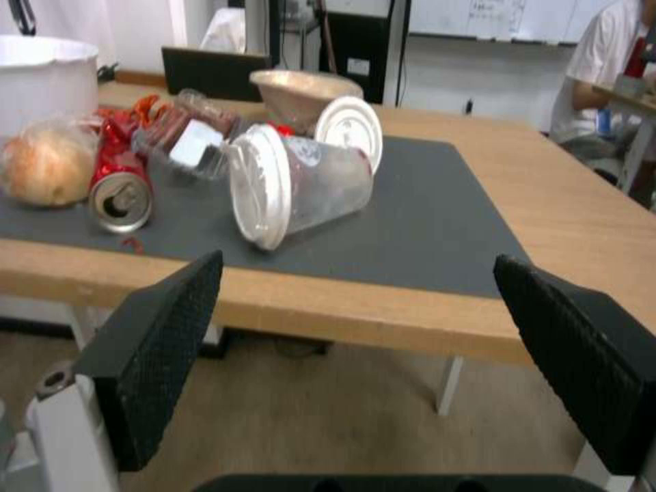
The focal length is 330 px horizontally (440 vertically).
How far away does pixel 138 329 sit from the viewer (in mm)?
78

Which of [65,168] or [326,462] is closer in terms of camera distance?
[65,168]

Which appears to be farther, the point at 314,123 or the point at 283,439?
the point at 283,439

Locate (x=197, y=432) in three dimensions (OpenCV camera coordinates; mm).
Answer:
(-390, 416, 984)

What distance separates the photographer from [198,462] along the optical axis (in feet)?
3.024

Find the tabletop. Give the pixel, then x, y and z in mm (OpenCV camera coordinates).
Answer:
(581,212), at (326, -33, 422)

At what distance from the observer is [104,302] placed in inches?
10.90

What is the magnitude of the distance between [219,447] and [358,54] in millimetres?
2336

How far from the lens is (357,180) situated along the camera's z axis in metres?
0.348

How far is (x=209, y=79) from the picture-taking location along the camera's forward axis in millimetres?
732

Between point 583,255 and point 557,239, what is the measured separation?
2.8 cm

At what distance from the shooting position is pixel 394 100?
2.756 m

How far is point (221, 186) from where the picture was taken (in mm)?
411

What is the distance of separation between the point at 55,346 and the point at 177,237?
1222 millimetres

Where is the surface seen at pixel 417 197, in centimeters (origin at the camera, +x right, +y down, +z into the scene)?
(11.6, -4.8, 42.7)

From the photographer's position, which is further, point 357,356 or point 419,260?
point 357,356

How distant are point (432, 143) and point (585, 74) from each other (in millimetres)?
1409

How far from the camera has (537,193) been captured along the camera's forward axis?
46.1 cm
